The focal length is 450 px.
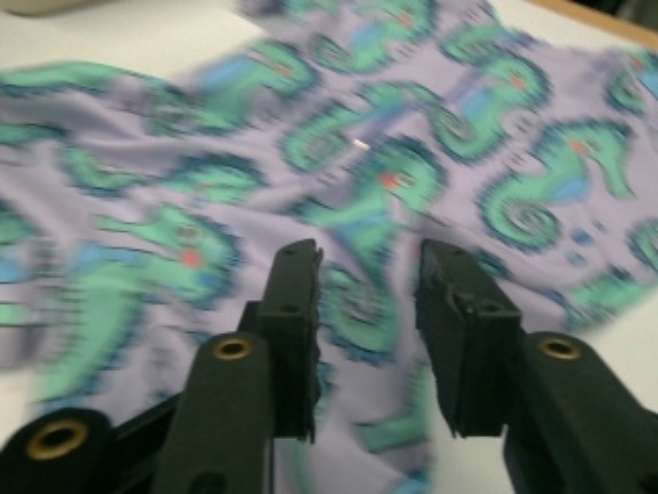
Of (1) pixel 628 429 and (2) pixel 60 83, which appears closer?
(1) pixel 628 429

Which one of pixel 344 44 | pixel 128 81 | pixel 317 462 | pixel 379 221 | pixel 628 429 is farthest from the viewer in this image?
pixel 344 44

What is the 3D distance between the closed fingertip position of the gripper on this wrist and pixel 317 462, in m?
0.058

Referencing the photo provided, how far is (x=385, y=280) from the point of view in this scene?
0.189 metres

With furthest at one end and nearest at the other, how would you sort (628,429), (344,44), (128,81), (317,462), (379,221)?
(344,44)
(128,81)
(379,221)
(317,462)
(628,429)

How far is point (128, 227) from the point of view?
0.200 meters

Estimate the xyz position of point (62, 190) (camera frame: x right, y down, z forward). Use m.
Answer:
(-0.126, -0.027, 0.210)

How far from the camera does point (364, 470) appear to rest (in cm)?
12.1

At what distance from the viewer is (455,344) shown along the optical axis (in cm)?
7.5

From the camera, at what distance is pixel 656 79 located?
0.279 metres

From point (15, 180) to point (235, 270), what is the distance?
118 mm

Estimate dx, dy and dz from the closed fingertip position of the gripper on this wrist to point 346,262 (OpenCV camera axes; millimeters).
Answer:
(-2, 0, 81)

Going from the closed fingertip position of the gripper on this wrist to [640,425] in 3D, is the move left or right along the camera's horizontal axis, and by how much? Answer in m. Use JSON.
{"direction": "right", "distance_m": 0.028}

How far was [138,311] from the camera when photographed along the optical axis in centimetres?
17.3

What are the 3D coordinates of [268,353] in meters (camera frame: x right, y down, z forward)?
(-0.009, 0.016, 0.067)

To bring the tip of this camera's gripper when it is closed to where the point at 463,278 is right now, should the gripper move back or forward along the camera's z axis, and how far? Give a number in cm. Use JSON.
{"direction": "back", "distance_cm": 3.0}

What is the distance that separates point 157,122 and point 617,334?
0.805 feet

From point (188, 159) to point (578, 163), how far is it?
0.216 meters

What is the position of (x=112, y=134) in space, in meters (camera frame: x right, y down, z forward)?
(-0.114, -0.059, 0.235)

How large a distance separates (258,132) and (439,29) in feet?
0.596

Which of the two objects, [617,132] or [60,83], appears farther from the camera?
[617,132]

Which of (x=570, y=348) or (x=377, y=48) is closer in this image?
(x=570, y=348)

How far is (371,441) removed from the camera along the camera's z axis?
0.130 m

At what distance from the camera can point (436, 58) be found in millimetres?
314

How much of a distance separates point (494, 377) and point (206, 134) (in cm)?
21.1

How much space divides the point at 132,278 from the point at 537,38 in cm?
36.4

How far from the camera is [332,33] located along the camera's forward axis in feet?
1.051
